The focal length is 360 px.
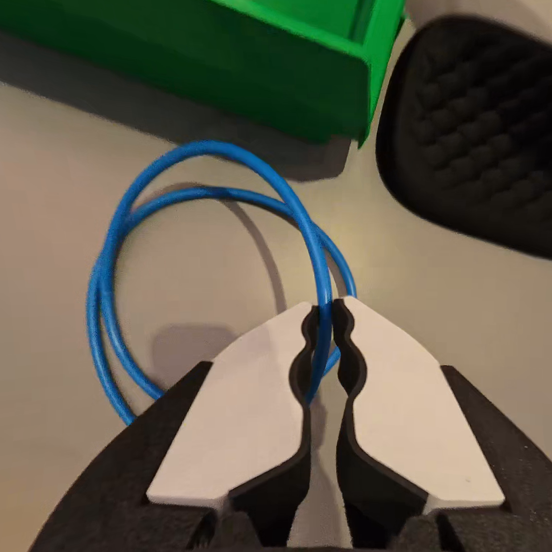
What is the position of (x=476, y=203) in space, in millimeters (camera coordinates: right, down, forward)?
(126, -43, 215)

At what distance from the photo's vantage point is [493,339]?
8.84 inches

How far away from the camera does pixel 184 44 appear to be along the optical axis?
0.174 metres

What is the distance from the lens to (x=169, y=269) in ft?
0.749

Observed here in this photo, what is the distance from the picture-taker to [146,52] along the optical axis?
0.196 metres

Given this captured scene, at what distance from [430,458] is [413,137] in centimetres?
20.3

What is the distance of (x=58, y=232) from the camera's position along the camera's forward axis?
23.0 centimetres

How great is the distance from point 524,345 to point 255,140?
0.737 ft

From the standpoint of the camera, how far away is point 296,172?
0.235m

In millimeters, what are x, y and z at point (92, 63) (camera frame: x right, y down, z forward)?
(-97, -113, 238)

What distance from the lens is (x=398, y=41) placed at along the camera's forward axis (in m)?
0.245

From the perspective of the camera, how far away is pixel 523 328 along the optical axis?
0.738 feet

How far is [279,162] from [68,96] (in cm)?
11.9

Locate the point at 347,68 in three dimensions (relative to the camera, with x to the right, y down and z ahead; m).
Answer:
(0.029, -0.075, 0.144)

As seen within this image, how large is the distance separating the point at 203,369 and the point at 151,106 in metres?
0.193

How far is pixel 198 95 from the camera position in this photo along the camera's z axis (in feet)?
0.739
